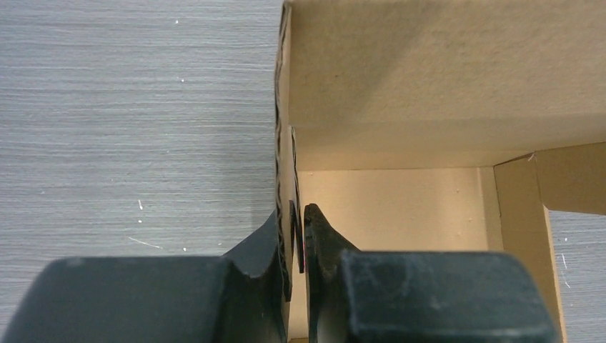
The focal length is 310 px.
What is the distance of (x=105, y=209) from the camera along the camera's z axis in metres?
0.32

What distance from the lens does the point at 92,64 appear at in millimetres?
343

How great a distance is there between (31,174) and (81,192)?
5.5 centimetres

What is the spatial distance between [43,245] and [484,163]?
1.553 ft

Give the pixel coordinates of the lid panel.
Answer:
[443,71]

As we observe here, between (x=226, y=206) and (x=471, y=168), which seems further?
(x=471, y=168)

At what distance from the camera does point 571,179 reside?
259mm

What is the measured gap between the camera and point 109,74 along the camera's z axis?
1.124ft

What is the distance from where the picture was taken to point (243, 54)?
1.176 feet

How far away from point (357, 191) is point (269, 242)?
0.26 metres

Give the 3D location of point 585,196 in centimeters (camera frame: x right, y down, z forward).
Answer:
(22.9, 1.8, 24.8)

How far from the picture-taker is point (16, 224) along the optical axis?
12.38 inches

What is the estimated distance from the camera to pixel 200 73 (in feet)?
1.15

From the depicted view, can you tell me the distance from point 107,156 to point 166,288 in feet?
1.18

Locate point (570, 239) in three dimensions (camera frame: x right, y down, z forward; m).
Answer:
(0.315, 0.077, 0.358)

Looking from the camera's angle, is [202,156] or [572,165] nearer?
[572,165]

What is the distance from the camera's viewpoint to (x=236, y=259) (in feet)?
0.27

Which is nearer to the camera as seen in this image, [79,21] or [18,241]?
[18,241]
